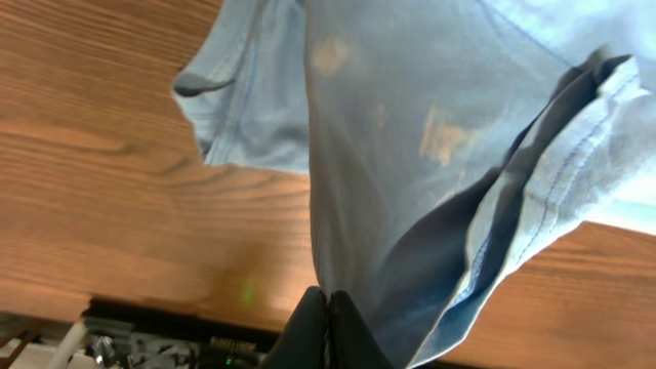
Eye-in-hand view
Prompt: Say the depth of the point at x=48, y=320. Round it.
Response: Relative to the camera, the point at x=48, y=320 sits at a depth of 37 centimeters.

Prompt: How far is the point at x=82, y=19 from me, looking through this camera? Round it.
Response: The point at x=82, y=19 lies at roughly 18 centimeters from the camera.

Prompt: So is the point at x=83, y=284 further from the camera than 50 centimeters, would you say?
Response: nope

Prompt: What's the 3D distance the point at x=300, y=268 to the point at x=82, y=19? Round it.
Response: In the real scene, the point at x=300, y=268 and the point at x=82, y=19 are separated by 22 centimeters, point to point.

